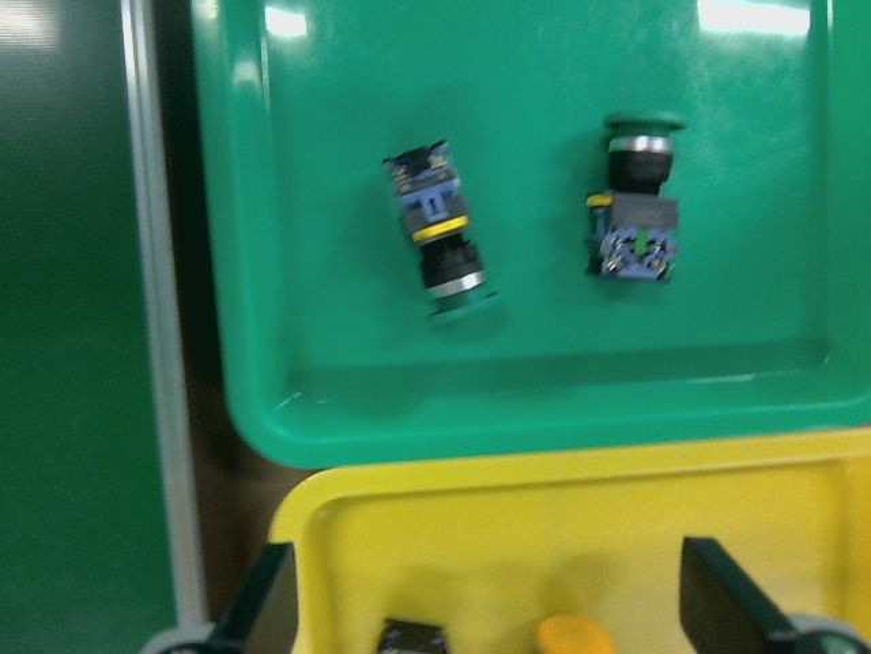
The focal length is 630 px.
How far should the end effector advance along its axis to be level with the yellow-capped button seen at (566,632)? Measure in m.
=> 0.147m from the fingertips.
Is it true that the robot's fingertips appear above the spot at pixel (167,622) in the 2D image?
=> Yes.
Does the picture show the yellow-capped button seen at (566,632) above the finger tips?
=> No.
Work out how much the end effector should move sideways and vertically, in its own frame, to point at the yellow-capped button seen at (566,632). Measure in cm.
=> Shift 5.2cm to the right and 11.3cm down.
